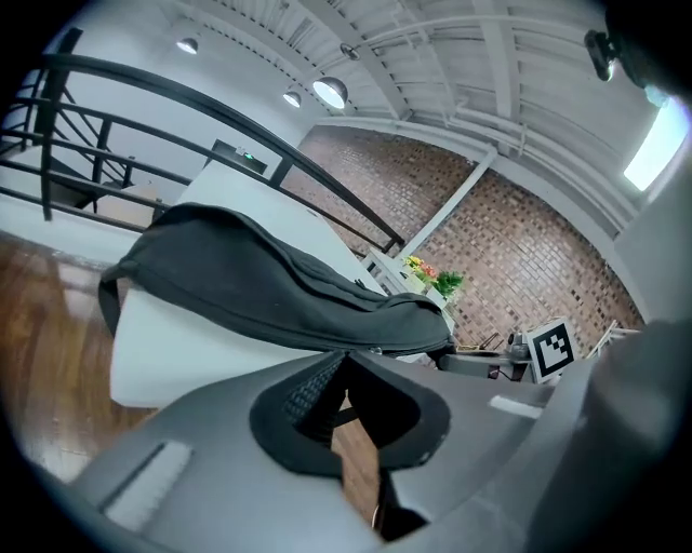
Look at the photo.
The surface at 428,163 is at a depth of 188.6 cm.
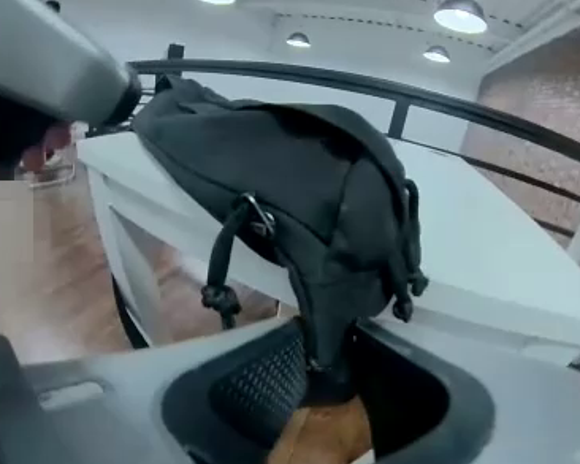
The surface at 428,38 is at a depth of 394.7 cm.
